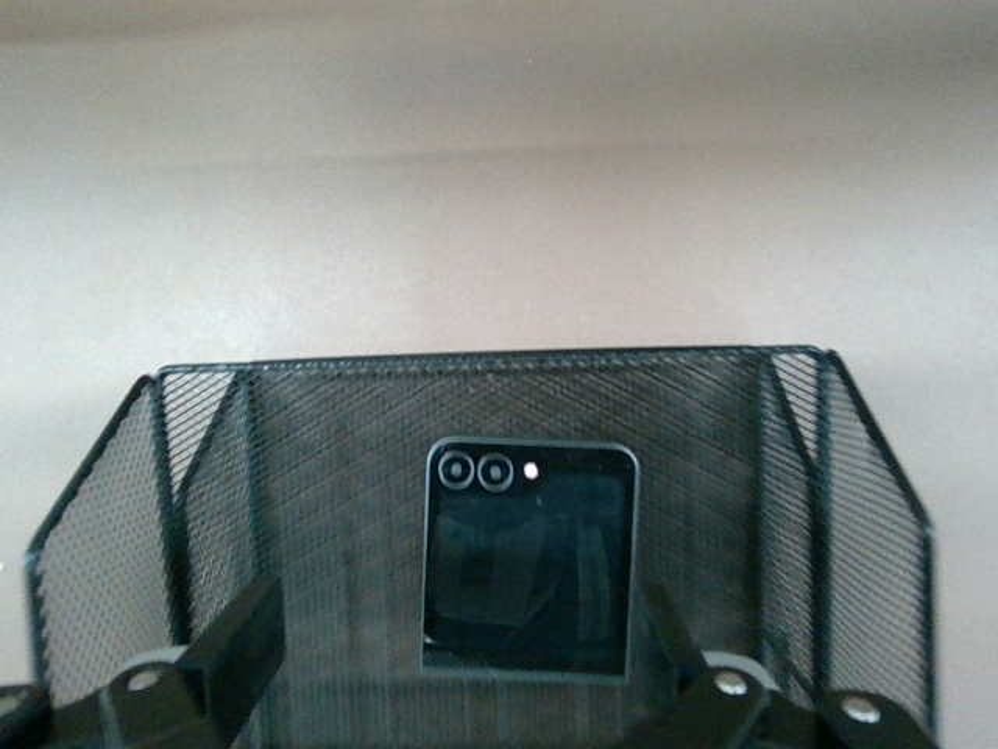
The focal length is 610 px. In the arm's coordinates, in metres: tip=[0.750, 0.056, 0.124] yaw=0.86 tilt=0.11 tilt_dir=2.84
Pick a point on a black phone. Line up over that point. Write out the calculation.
Black phone: pixel (527, 560)
Going straight down, the gripper lands at: (475, 551)
Error right in the picture ≈ 0.017 m
Error up in the picture ≈ -0.003 m
Picture right, in the arm's axes = (cos(yaw), sin(yaw)) = (cos(0.86), sin(0.86)) = (0.652, 0.758)
Picture up, in the arm's axes = (-sin(yaw), cos(yaw)) = (-0.758, 0.652)
Move = error right × picture right + error up × picture up = 0.017 × (0.652, 0.758) + (-0.003) × (-0.758, 0.652) = (0.013, 0.011) m
New position = tip + move = (0.750, 0.056) + (0.013, 0.011) = (0.763, 0.067) m
Length of the move = √(0.013² + 0.011²) = 0.017 m
Lined up already (within 0.02 m)? 0.017 < 0.02, so yes
